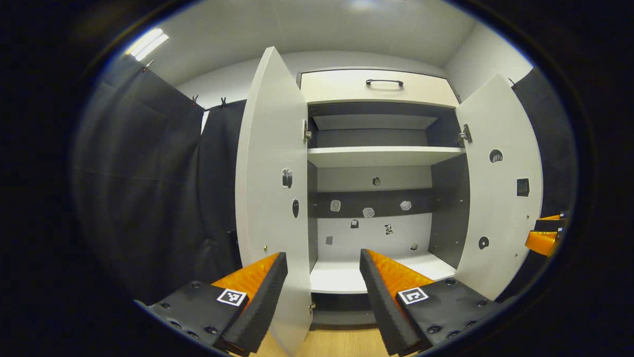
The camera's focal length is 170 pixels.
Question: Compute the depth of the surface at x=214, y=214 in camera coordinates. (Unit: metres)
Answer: 0.848 m

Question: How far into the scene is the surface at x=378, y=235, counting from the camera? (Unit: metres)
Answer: 0.647 m

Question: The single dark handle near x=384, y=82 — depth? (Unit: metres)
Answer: 0.394 m

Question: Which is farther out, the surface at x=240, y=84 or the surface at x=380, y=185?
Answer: the surface at x=240, y=84

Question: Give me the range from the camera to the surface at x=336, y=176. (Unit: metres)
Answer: 0.675 m

